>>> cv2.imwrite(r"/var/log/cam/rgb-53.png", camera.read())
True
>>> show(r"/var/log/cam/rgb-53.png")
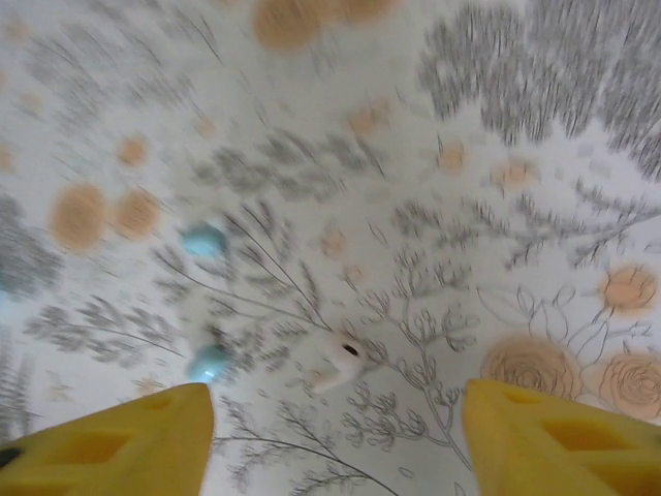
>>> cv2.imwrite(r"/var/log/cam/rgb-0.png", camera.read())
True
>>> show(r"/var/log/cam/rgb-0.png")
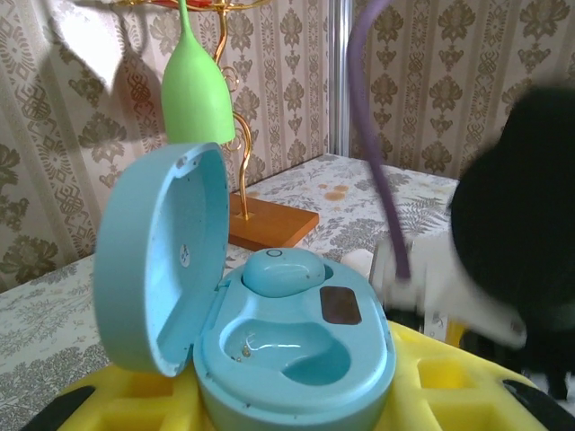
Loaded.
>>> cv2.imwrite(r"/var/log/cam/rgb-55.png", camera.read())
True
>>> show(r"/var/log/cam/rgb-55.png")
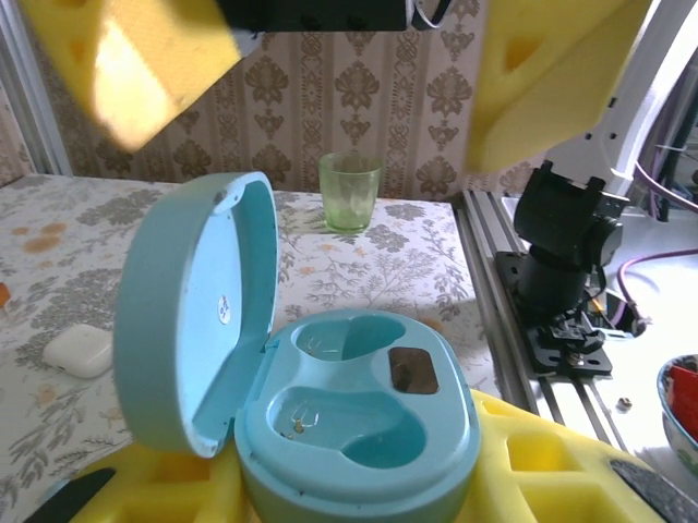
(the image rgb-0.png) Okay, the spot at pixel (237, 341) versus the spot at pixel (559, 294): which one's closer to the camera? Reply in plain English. The spot at pixel (237, 341) is the nearer one.
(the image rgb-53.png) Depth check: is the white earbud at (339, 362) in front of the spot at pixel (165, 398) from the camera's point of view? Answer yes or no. no
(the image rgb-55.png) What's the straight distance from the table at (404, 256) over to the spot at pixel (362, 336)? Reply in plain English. Looks like 44.4 centimetres.
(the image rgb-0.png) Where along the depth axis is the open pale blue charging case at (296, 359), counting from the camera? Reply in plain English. 6.5 centimetres or so.
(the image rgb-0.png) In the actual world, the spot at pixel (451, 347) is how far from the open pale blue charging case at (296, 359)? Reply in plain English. I'd say 3.3 centimetres.
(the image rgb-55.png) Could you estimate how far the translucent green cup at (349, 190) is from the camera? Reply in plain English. Maybe 54.3 centimetres.
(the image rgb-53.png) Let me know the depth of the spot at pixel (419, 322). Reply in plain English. That's 18.7 centimetres.
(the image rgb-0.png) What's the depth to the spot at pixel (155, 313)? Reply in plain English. Approximately 6.5 centimetres.
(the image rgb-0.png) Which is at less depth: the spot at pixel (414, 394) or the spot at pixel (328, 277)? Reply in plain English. Closer: the spot at pixel (414, 394)
